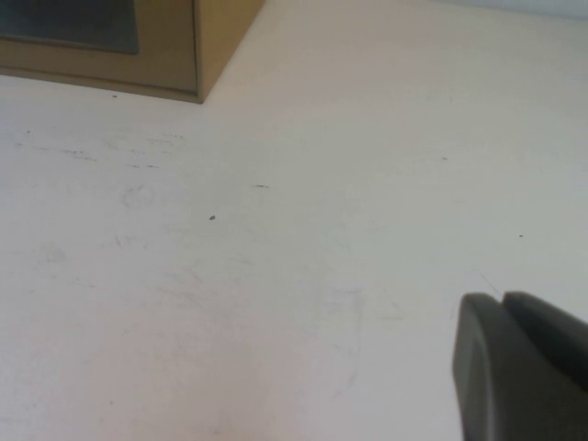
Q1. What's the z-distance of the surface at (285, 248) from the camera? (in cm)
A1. 33.1 centimetres

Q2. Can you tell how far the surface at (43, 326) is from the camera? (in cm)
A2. 27.9 centimetres

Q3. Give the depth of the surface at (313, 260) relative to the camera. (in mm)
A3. 324 millimetres

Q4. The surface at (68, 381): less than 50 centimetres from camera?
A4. yes

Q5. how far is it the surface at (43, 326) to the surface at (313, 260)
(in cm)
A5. 14.7 centimetres

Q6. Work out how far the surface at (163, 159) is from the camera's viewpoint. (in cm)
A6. 39.7 centimetres

